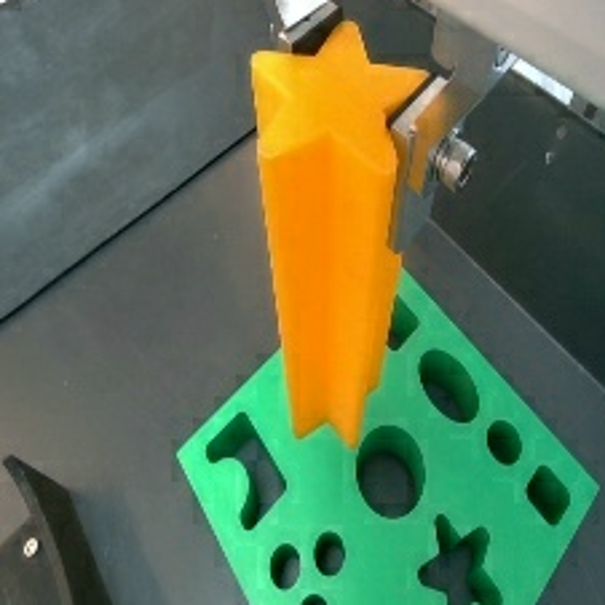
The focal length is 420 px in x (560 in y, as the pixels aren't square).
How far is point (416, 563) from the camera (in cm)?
28.9
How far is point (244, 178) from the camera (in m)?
0.528
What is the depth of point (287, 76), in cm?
12.5
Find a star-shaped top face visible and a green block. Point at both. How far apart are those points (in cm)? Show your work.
Star-shaped top face visible: at (333, 92), depth ≈ 12.2 cm
Green block: at (488, 477), depth ≈ 31.3 cm
Difference across the image ≈ 19.6 cm
Depth difference = 31.3 - 12.2 = 19.1 cm
Distance = √(difference across the image² + depth difference²) = √(19.6² + 19.1²) = 27.4 cm
